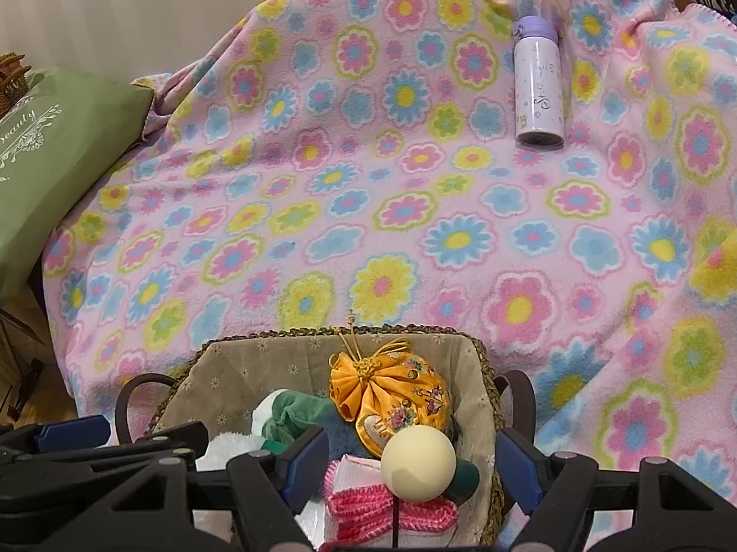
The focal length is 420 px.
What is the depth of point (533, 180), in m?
0.428
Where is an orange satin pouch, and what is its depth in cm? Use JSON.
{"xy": [387, 396], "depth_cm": 26.1}
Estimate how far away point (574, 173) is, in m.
0.421
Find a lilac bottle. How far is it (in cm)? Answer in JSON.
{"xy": [539, 93], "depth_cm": 43.9}
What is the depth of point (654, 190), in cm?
34.1
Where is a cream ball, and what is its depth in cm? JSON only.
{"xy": [417, 462], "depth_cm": 18.6}
